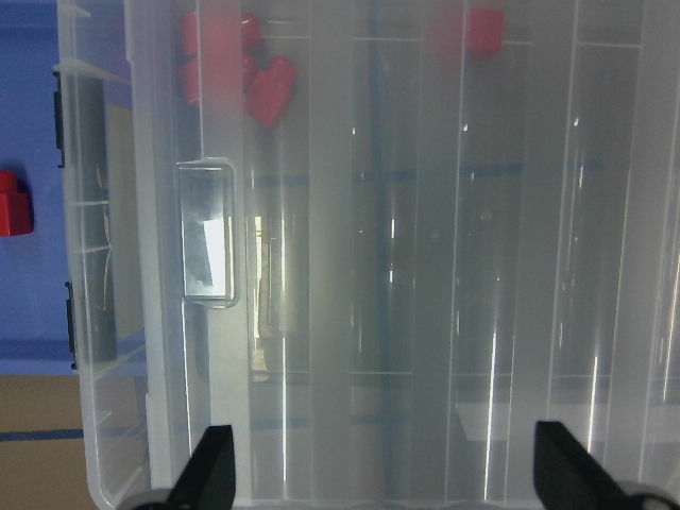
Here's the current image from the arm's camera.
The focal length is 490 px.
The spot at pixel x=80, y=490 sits 19 inches from the camera.
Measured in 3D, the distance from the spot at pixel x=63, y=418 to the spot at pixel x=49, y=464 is 2 inches.
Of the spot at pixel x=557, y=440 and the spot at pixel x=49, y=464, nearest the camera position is the spot at pixel x=557, y=440.
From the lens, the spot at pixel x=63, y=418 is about 19 inches away.
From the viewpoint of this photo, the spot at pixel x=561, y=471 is 5 inches away.
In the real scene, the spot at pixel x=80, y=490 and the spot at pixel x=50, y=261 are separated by 9 inches, point to point.
